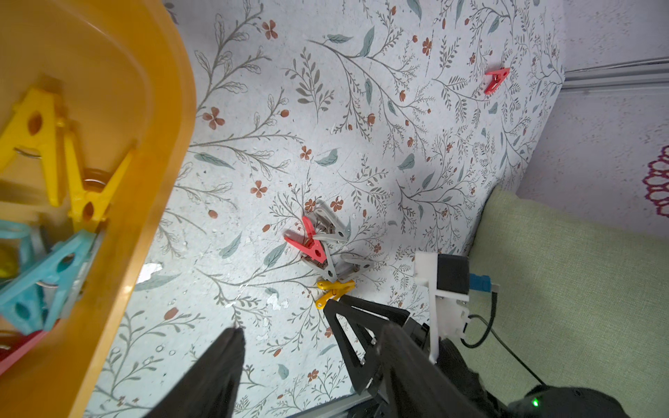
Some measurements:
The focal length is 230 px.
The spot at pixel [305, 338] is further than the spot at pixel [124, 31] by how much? by 17 cm
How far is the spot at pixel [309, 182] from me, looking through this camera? About 24 cm from the camera.
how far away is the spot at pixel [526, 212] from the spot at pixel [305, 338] Close to 46 cm.
